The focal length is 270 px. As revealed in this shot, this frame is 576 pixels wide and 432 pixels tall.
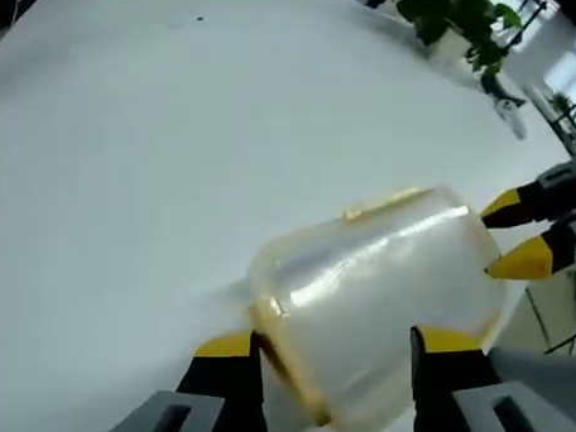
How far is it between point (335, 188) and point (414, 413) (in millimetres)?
214

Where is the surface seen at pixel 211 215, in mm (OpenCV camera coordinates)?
(-58, 0, 196)

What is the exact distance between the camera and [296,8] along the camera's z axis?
1.446 ft

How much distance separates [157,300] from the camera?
15.7 centimetres

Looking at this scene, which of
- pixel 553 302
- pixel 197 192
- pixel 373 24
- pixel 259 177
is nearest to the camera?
pixel 197 192

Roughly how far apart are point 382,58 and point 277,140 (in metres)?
0.341

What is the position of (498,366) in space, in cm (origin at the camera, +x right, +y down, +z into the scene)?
(20.9, 16.6, 18.1)

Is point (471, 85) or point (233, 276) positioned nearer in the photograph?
point (233, 276)

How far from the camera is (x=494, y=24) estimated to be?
1.245 ft

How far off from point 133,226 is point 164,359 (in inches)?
3.69

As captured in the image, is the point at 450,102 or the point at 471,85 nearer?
the point at 450,102

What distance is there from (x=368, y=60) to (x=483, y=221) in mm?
360

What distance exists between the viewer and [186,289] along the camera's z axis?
16.6 cm

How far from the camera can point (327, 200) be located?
0.231 m

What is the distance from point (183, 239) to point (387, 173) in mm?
210

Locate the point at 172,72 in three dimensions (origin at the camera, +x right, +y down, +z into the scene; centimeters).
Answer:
(-14.0, -15.8, 25.4)

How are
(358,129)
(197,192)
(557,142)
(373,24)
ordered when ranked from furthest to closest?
(557,142), (373,24), (358,129), (197,192)

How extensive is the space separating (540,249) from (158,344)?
25.2 cm

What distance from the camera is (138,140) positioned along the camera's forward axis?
20.5cm

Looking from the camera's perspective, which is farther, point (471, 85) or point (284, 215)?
point (471, 85)

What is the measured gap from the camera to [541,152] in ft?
1.918

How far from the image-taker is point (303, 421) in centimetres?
14.2

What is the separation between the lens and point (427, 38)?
49.0 centimetres
